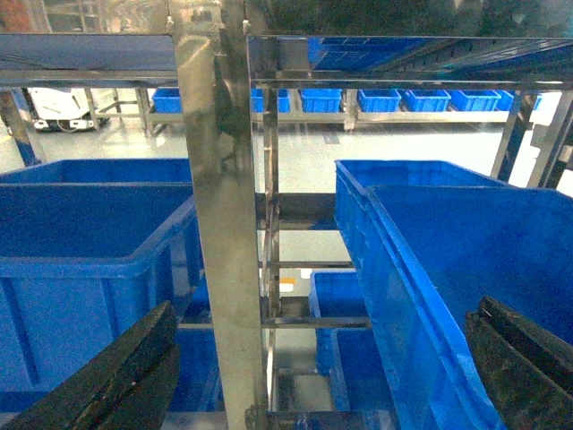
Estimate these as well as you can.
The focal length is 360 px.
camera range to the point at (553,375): 7.4 cm
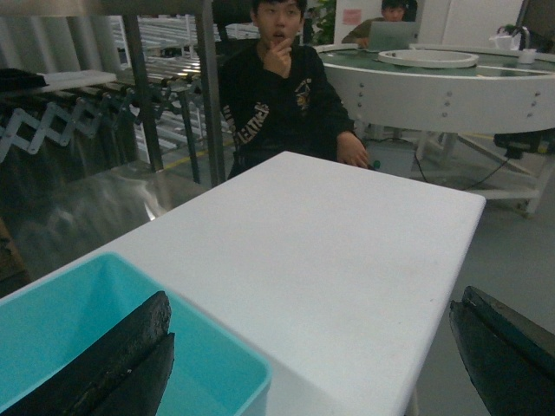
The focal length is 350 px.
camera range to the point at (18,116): 123.2 cm
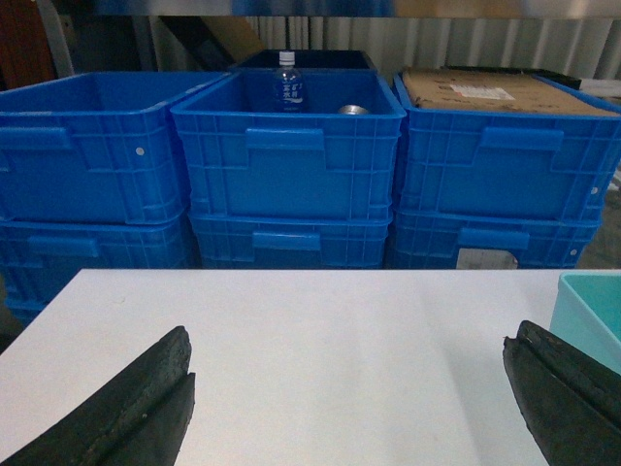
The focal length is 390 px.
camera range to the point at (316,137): 51.1 cm
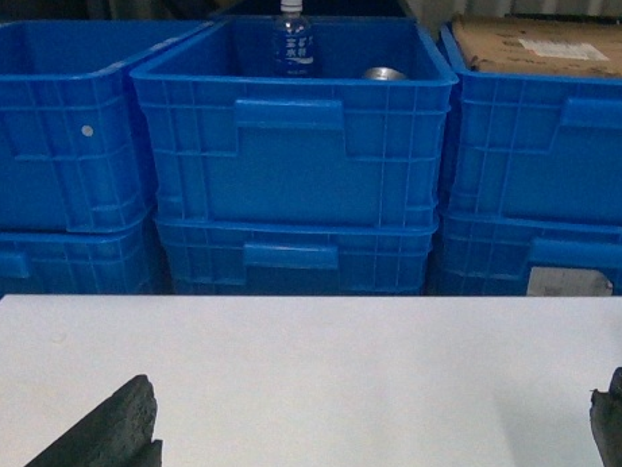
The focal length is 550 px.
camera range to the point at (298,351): 49.6 cm
